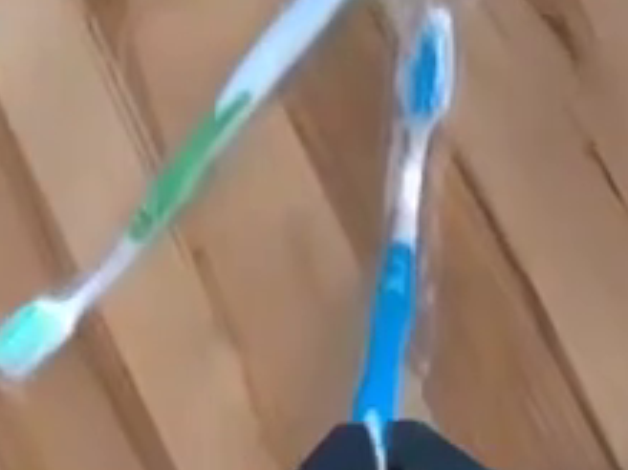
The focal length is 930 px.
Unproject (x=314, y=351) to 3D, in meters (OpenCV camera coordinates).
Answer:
(0.000, 0.036, 0.286)

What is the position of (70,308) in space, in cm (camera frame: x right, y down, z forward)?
(-8.0, 2.4, 30.5)

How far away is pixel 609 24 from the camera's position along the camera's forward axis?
0.253 m

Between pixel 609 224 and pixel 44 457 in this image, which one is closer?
pixel 609 224

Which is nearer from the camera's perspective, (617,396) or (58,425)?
(617,396)

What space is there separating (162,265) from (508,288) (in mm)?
110

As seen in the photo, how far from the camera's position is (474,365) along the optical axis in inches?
10.71

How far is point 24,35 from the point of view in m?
0.306

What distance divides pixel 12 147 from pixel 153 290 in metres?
0.069

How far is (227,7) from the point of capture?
28.4cm

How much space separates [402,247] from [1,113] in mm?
143

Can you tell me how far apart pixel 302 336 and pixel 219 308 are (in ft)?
0.094

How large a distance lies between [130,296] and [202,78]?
0.074 meters

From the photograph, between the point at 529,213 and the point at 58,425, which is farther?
the point at 58,425

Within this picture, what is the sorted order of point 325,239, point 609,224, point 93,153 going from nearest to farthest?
point 609,224
point 325,239
point 93,153

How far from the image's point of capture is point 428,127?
0.868 feet

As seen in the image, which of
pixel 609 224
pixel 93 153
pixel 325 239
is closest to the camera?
pixel 609 224

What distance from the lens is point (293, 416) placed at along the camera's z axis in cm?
29.0

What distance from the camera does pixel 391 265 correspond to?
272 millimetres

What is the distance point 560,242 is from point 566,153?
25mm

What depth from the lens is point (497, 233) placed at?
26.7 cm

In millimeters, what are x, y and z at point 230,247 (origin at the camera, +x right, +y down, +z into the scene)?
(-26, 4, 292)

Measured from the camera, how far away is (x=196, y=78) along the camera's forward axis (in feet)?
0.951
